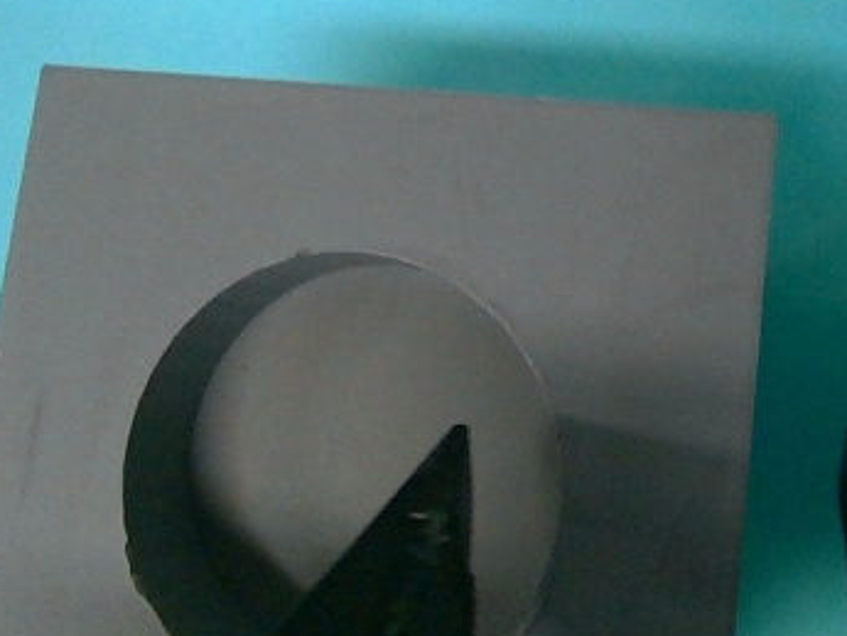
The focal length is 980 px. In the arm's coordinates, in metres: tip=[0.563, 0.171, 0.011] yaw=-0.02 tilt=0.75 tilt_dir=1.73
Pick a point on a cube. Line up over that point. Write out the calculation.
Cube: at (362, 367)
Spot straight below the gripper: (635, 449)
Gap right in the picture ≈ -0.033 m
Gap up in the picture ≈ 0.009 m
Picture right, in the arm's axes = (cos(yaw), sin(yaw)) = (cos(-0.02), sin(-0.02)) = (1.000, -0.020)
Picture up, in the arm's axes = (-sin(yaw), cos(yaw)) = (0.020, 1.000)
Move = gap right × picture right + gap up × picture up = -0.033 × (1.000, -0.020) + 0.009 × (0.020, 1.000) = (-0.033, 0.010) m
New position = tip + move = (0.563, 0.171) + (-0.033, 0.010) = (0.530, 0.181) m
Distance to move = √((-0.033)² + 0.010²) = 0.034 m
Lined up before moving (within 0.02 m)? 0.034 ≥ 0.02, so no
